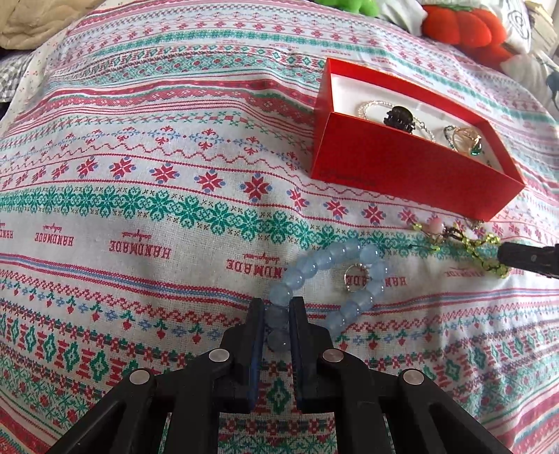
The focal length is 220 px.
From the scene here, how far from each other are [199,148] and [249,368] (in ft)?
0.439

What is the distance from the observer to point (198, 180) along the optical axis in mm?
145

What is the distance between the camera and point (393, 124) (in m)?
0.158

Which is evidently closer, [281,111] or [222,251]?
[222,251]

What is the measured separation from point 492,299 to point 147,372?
225 mm

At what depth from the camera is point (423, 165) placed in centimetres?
14.9

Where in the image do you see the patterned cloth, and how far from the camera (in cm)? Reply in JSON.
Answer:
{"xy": [174, 174], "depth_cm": 14.2}

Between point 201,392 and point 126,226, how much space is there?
104 mm

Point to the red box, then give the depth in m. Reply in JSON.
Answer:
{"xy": [401, 163], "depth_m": 0.152}

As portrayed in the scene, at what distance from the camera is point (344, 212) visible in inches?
6.54

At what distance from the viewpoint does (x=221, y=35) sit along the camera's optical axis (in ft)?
0.903

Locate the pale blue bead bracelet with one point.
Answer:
(335, 279)

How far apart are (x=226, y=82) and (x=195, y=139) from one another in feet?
0.327

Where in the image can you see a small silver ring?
(355, 277)

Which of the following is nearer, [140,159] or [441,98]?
[140,159]

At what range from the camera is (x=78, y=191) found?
126 mm

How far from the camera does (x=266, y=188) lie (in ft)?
0.499

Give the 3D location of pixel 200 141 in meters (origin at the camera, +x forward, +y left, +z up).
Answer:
(0.156, 0.052, 0.061)

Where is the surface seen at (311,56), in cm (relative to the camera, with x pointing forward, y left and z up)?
(24.8, -3.7, 21.2)

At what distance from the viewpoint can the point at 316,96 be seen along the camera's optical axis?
0.228m

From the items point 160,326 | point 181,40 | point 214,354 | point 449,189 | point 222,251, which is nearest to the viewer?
point 214,354
